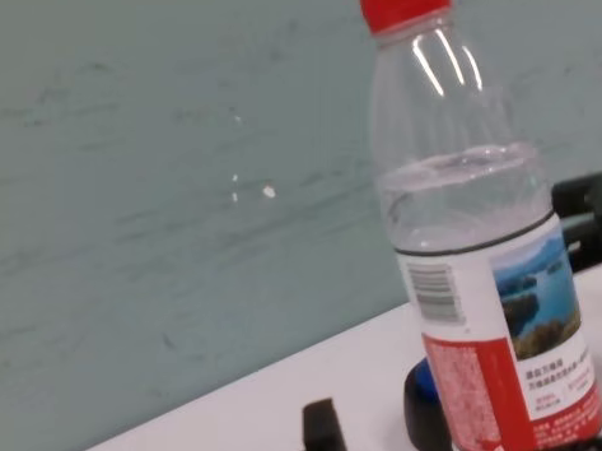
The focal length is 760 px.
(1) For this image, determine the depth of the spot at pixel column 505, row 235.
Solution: approx. 27.6 centimetres
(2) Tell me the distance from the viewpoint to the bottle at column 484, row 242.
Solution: approx. 27.6 centimetres
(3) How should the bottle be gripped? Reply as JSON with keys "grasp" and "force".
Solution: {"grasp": "around the body, kept upright", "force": "gentle but firm, to avoid crushing the plastic"}
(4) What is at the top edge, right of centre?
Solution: A red screw cap
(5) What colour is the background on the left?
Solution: Greyish green
